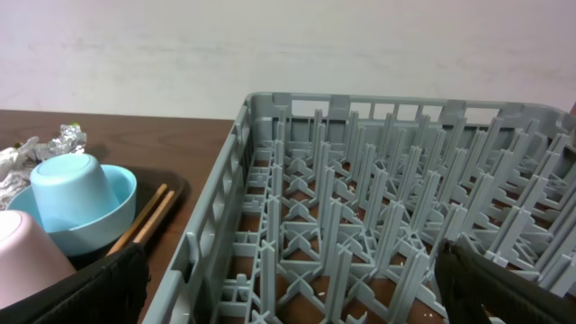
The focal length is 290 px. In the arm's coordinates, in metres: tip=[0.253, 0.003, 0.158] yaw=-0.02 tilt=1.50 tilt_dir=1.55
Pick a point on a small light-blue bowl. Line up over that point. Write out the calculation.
Small light-blue bowl: at (81, 239)
Going straight down, the gripper lands: below the picture
Offset right in the picture ~ -0.197 m
Offset up in the picture ~ 0.139 m
Picture right, in the arm's axes = (cos(yaw), sin(yaw)) = (cos(-0.02), sin(-0.02)) = (1.000, -0.020)
Picture up, in the arm's axes = (-sin(yaw), cos(yaw)) = (0.020, 1.000)
Move = offset right * picture right + offset up * picture up = -0.197 * (1.000, -0.020) + 0.139 * (0.020, 1.000) = (-0.194, 0.143) m
Goal = tip + move = (0.253, 0.003) + (-0.194, 0.143) = (0.059, 0.146) m
Distance to move = sqrt((-0.194)**2 + 0.143**2) = 0.241 m
Lined up already (within 0.02 m)? 0.241 >= 0.02, so no
